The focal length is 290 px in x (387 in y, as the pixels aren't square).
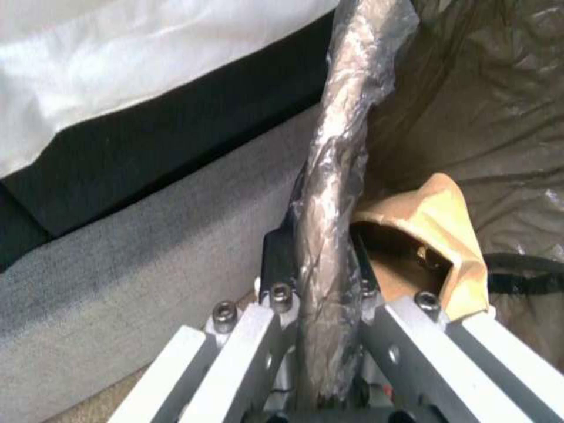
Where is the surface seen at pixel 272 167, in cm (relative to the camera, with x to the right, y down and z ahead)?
(-1.0, -4.7, 39.1)

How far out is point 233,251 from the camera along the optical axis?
397mm

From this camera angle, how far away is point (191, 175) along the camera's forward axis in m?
0.352

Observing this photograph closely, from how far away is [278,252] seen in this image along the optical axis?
0.393 ft

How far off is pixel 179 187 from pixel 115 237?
0.080 m

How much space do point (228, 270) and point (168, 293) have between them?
8.2cm

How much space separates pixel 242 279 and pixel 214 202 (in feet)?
0.356

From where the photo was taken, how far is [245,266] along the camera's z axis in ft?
1.373

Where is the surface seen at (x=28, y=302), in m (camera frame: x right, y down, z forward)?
(-0.250, 0.066, 0.283)

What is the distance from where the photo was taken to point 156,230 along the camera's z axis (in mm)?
336

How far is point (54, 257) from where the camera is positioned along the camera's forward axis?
0.950 ft

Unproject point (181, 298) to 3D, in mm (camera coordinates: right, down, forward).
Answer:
(-131, 84, 381)

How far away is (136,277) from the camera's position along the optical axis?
33.4 centimetres

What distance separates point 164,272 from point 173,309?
49 millimetres

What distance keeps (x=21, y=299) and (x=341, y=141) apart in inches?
13.29

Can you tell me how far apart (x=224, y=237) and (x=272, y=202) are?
0.074 metres

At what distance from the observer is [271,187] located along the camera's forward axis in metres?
0.390

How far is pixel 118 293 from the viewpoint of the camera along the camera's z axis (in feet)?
1.071
